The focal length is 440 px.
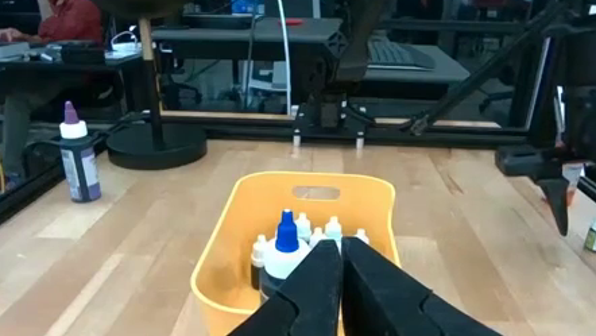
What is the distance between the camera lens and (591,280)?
405mm

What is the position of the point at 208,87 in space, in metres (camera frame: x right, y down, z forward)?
(-0.608, -0.547, 2.988)

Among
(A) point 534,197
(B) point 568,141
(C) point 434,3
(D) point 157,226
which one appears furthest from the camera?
(C) point 434,3

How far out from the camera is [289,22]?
4.210ft

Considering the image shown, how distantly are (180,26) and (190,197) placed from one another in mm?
721

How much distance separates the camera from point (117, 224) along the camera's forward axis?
1.588 ft

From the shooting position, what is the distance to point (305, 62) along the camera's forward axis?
1.00 metres

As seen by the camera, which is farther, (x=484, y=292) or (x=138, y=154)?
(x=138, y=154)

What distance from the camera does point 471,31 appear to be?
11.777ft

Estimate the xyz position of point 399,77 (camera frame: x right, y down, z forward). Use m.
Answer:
(0.248, -0.219, 1.070)

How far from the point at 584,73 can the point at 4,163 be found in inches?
98.52

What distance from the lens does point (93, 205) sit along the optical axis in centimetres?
52.4

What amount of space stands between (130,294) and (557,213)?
1.386 ft

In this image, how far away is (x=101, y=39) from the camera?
7.130 feet

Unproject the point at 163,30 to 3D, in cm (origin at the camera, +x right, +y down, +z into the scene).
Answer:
(-33.8, -34.6, 111.1)

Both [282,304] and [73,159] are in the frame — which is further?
[73,159]

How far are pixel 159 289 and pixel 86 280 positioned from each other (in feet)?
0.23

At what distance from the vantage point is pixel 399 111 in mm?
999

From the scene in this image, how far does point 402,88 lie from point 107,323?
90.0 cm

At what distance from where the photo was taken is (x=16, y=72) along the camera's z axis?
2035mm

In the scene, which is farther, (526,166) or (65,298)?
(526,166)

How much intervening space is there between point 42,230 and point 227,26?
2.663 ft

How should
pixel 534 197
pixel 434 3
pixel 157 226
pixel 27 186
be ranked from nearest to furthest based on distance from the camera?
pixel 157 226 < pixel 27 186 < pixel 534 197 < pixel 434 3
